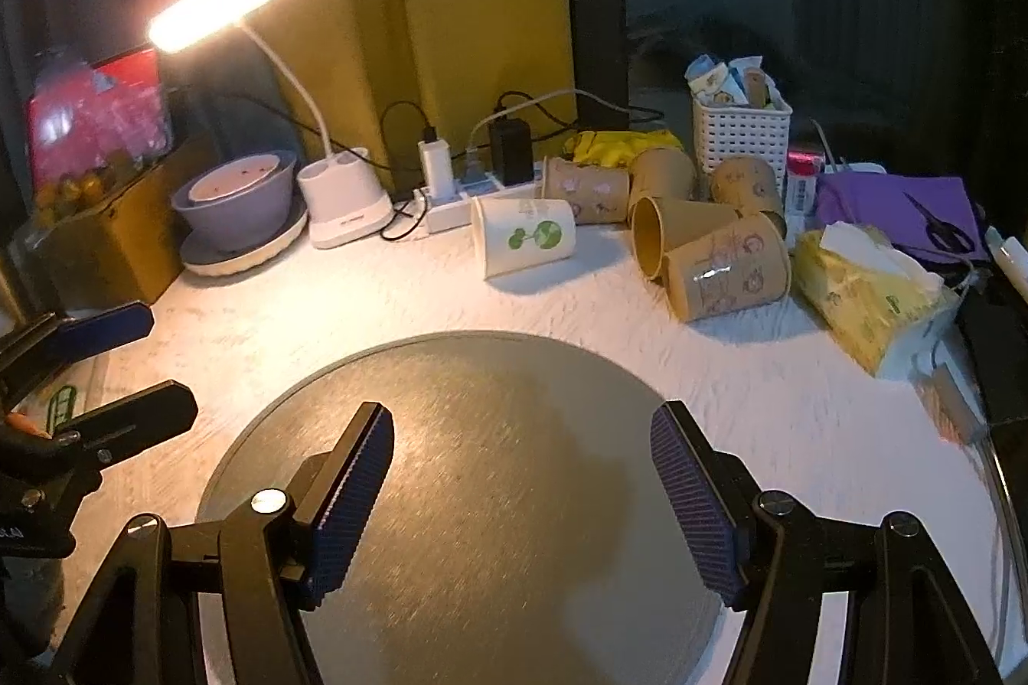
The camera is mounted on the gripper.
If a background remover erased everything farther away than the nearer of the lamp and the brown cup at <734, 268>, would the lamp be erased?
=> yes
Suppose a sheet of paper hides the photo's right half. Would most of the lamp be hidden?
=> no
If a cloth were dragged sideways across the view toward the left, which would be the final one it met, the white paper cup at <513, 233> or the lamp?
=> the lamp
A list of the two items meant to run from right to left was accidentally written left to right. Which item heads that mistaken list, the brown cup at <734, 268> or the white paper cup at <513, 233>?
=> the white paper cup
